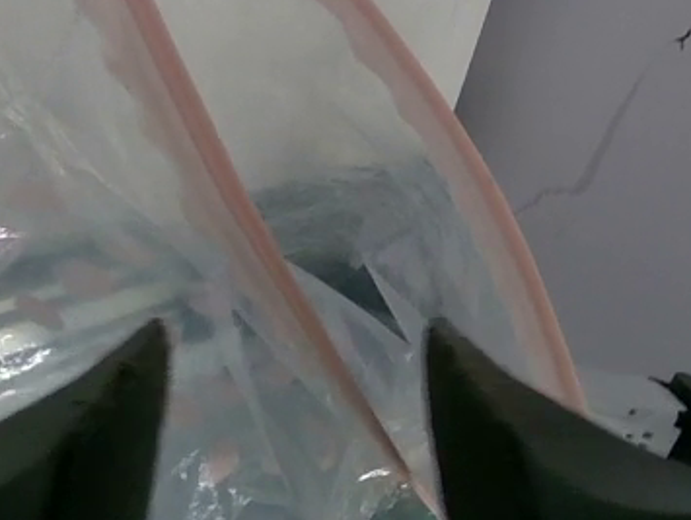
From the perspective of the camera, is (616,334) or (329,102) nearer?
(329,102)

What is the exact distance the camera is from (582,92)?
2.453ft

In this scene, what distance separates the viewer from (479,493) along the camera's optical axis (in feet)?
0.35

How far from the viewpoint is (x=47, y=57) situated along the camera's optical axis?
342 mm

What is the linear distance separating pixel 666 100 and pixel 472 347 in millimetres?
666

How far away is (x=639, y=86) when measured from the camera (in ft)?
2.36

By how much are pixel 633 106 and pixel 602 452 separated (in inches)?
27.84

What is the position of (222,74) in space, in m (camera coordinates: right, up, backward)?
(-0.074, 0.111, -0.452)

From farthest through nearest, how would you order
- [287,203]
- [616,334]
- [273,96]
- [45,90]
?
[616,334] > [287,203] > [273,96] > [45,90]

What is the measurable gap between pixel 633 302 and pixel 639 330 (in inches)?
1.10

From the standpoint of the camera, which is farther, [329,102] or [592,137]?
[592,137]

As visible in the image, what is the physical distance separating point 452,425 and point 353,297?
0.45 m

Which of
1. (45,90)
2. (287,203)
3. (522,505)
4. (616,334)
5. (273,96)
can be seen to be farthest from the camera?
(616,334)

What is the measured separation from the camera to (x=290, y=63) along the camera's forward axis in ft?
1.65

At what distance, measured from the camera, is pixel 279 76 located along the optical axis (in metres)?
0.50

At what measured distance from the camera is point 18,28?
0.32 metres

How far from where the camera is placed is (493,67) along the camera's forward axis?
2.592 ft

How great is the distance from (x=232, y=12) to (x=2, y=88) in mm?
152

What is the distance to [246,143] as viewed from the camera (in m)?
0.50

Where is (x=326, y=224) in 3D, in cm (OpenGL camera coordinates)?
(-1.6, 2.8, -59.8)

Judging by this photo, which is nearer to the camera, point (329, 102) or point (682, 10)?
point (329, 102)

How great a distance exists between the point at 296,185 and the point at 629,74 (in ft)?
1.17

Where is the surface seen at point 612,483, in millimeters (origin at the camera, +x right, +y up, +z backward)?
(24, -20, -70)
